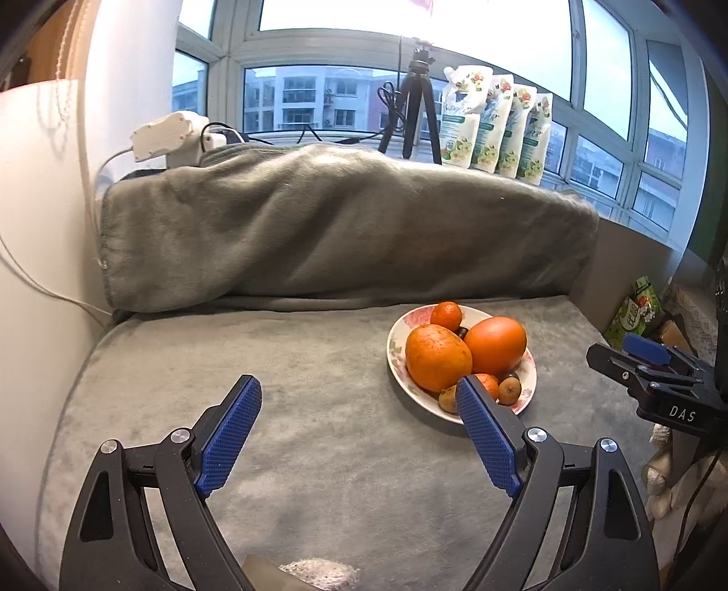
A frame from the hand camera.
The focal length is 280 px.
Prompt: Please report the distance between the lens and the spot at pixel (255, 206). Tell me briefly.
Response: The depth of the spot at pixel (255, 206) is 11.4 inches.

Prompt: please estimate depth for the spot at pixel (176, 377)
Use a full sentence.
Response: The spot at pixel (176, 377) has a depth from the camera of 10.3 inches.

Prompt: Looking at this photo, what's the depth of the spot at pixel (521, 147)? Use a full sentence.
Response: The range from the camera to the spot at pixel (521, 147) is 17.4 inches.

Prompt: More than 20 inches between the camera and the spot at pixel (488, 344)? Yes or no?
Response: no

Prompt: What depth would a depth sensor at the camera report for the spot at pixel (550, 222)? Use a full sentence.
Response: Measured from the camera, the spot at pixel (550, 222) is 14.3 inches away.

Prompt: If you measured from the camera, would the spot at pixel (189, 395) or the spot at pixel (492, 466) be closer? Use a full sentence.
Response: Between the spot at pixel (189, 395) and the spot at pixel (492, 466), the lens is nearest to the spot at pixel (492, 466).

